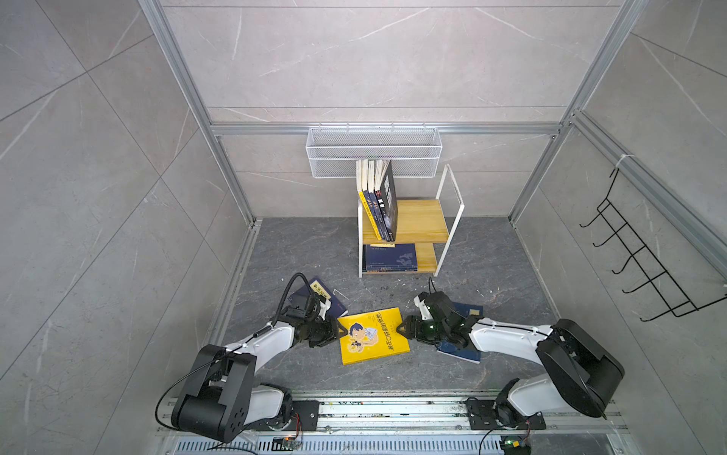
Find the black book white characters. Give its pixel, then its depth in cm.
(385, 193), 80.2 cm
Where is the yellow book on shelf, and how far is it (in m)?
(359, 165), 0.802 m
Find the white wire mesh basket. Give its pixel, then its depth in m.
(420, 149), 0.925 m
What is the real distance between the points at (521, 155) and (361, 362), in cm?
93.5
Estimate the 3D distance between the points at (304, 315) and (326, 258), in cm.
39.4
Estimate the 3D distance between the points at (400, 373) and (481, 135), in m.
0.840
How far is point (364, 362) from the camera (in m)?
0.843
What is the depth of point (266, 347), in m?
0.537
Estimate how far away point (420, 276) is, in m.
1.041
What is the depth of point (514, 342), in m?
0.539
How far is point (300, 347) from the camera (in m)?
0.874
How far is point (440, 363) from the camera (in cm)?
84.3
